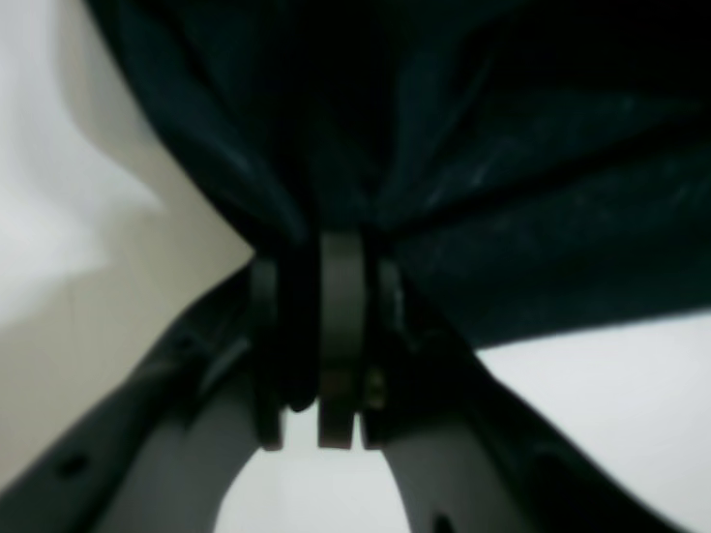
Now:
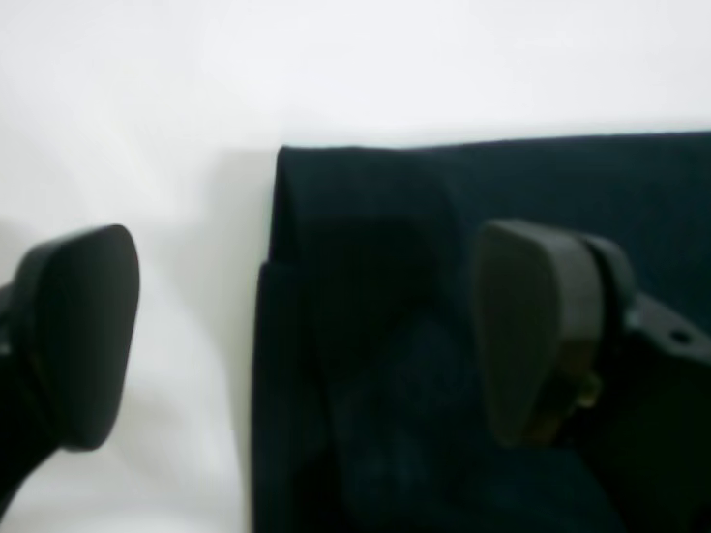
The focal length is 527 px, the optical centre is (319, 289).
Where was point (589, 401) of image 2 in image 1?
on the gripper
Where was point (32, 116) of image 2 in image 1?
out of view
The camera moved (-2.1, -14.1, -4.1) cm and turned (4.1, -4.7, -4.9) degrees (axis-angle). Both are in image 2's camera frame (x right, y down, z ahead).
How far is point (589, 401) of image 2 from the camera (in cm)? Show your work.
In image 1: it moves with the camera, so can't triangulate
Depth ≈ 7.7 cm
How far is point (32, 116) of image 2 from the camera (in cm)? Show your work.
In image 1: out of view, so can't triangulate
Depth ≈ 16.4 cm
